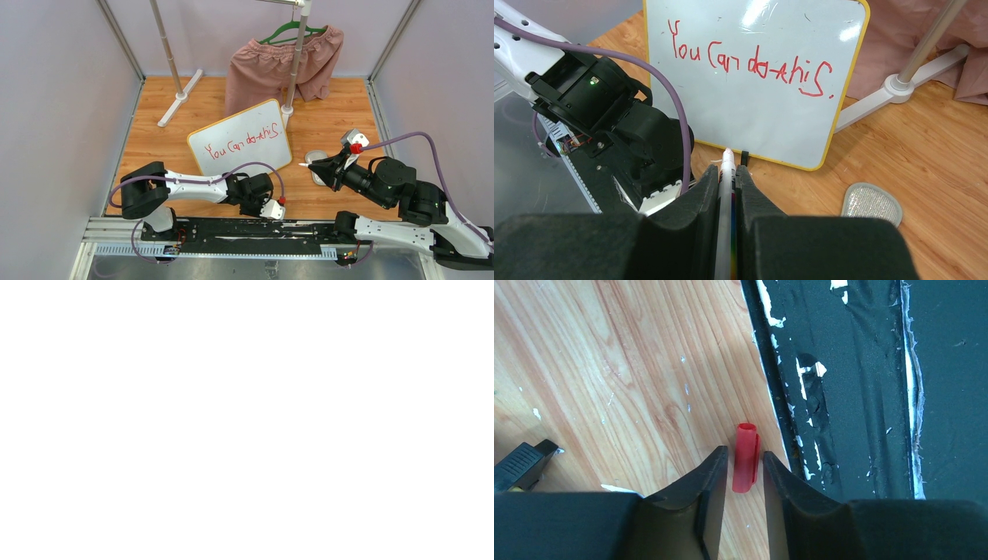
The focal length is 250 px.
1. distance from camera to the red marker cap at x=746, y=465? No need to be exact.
That's 15 centimetres.
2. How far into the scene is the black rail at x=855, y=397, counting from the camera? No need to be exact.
14 centimetres or so.
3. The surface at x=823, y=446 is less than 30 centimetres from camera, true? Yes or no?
Yes.
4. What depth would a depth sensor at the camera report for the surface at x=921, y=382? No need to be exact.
About 13 centimetres.
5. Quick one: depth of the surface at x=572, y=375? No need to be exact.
Maybe 14 centimetres.
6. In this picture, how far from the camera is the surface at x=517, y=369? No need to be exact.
Maybe 14 centimetres.
